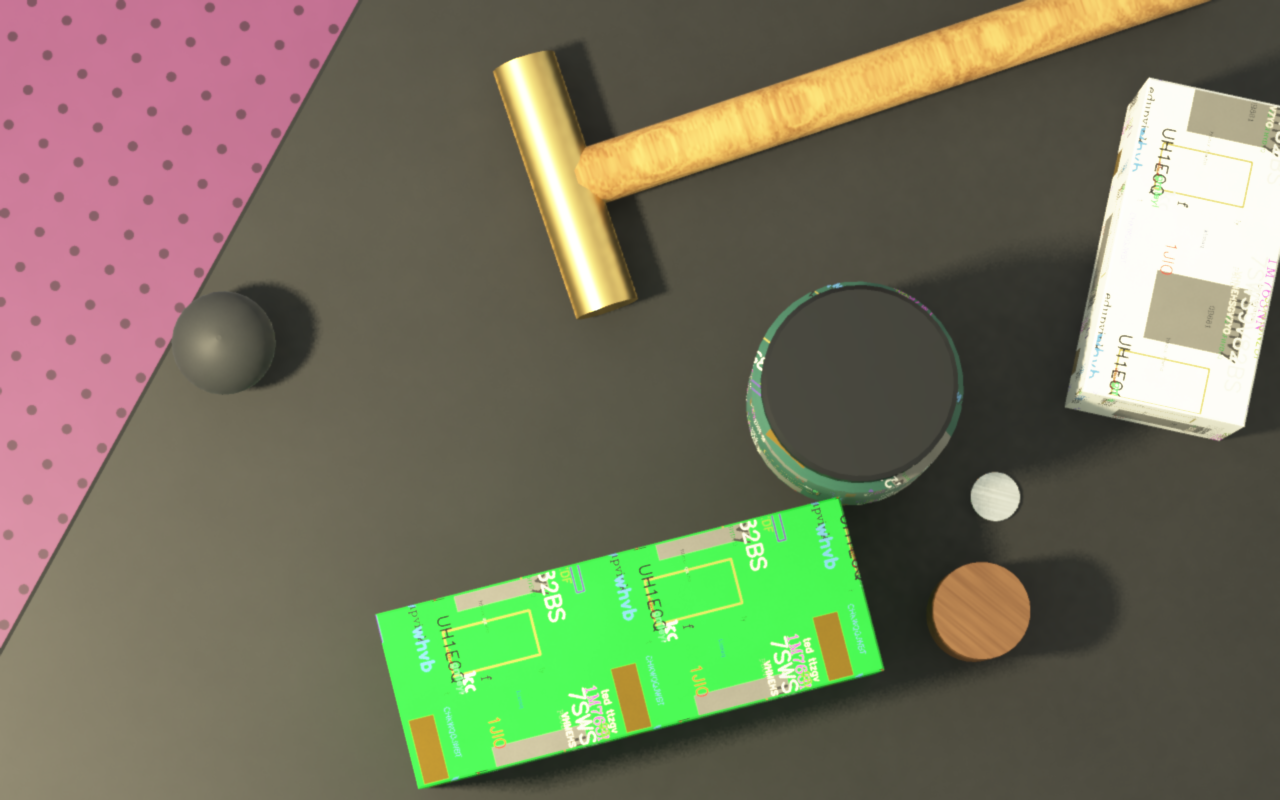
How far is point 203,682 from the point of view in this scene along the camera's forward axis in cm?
179.5

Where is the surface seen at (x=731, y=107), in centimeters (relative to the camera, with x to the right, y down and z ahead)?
(3.8, -12.2, 179.3)

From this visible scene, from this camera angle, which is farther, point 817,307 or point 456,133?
point 456,133

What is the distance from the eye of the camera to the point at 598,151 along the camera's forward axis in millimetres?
1792

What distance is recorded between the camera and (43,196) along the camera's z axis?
2.73 metres

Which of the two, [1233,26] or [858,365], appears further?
[1233,26]

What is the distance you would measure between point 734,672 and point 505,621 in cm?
9.4

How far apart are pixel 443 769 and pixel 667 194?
26.7 centimetres

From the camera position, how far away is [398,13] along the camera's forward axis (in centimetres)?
182.0

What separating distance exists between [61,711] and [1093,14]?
519 mm

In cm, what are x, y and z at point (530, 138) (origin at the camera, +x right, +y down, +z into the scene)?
(-4.6, -10.9, 179.1)

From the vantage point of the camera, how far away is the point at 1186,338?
1731 mm

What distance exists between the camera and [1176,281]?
173.3 centimetres

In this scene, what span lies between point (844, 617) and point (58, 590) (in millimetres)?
333

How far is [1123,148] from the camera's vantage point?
70.55 inches

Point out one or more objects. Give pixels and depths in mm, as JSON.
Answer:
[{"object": "cylinder", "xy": [978, 612], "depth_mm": 1755}, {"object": "jar", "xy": [854, 392], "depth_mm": 1700}]

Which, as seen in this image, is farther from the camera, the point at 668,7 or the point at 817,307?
the point at 668,7

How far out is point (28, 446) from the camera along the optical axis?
2.72 meters
